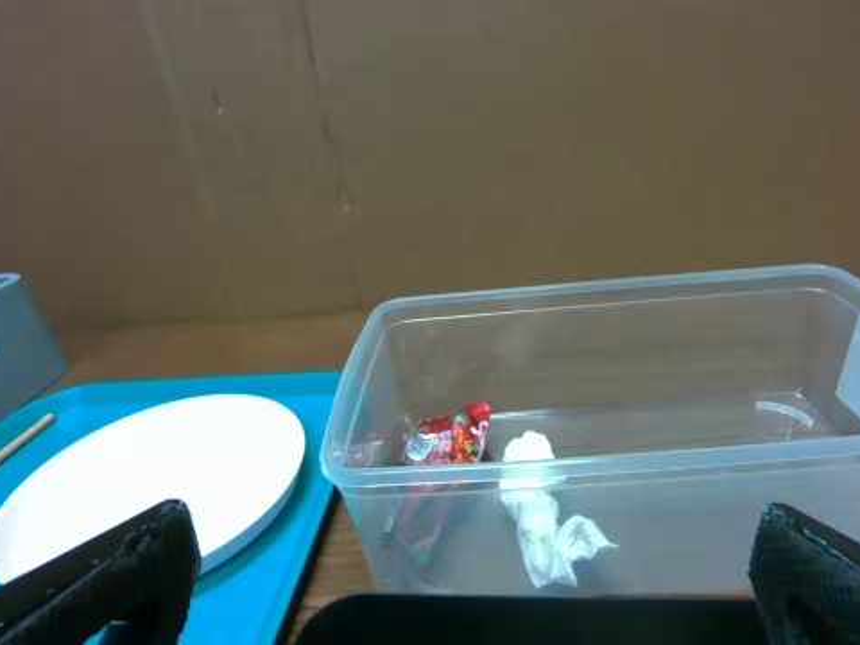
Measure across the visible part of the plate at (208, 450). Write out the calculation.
Real size ≈ 18.0 cm
Opposite edges: (15, 492), (295, 479)
Size in pixels = √((295 − 15)² + (492 − 479)²) = 280 px
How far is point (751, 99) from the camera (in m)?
0.546
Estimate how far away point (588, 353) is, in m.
0.423
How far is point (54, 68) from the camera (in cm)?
54.6
